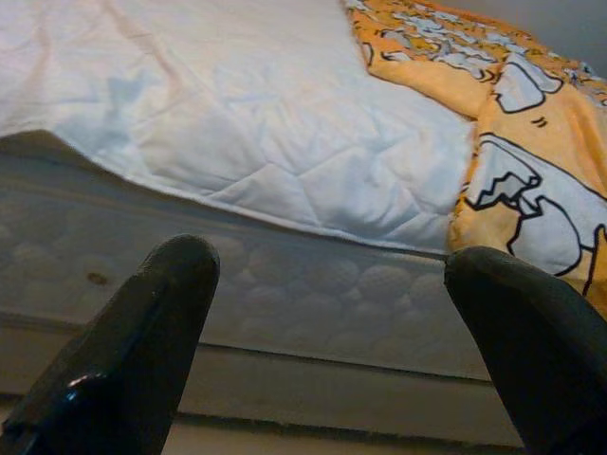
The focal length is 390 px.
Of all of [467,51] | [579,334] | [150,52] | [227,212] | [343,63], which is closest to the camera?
[579,334]

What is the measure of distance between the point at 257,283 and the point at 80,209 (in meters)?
0.210

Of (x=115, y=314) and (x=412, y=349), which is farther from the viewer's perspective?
(x=412, y=349)

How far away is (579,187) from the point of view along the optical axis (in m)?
0.480

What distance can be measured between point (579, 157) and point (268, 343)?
487 mm

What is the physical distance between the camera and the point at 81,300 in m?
0.485

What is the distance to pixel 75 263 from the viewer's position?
45.0 cm

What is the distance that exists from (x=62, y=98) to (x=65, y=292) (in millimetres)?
238

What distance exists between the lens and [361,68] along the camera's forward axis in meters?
0.640

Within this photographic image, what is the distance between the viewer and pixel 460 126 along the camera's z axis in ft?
1.763

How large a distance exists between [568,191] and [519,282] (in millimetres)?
485

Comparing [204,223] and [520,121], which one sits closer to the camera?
[204,223]

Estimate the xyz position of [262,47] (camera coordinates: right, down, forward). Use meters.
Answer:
(-0.071, -0.286, 0.609)

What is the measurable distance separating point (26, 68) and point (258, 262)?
0.314 m

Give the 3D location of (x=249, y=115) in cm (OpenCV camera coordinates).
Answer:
(-6.4, -12.8, 43.5)

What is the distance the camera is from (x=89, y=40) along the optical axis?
47.1cm

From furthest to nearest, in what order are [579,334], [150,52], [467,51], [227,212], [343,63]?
[467,51], [343,63], [150,52], [227,212], [579,334]

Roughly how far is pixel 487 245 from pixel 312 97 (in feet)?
0.925

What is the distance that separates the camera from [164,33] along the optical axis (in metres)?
0.551

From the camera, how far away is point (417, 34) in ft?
3.038

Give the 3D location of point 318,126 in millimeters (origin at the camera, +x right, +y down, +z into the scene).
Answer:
(13, -119, 452)

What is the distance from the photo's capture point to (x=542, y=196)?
454mm
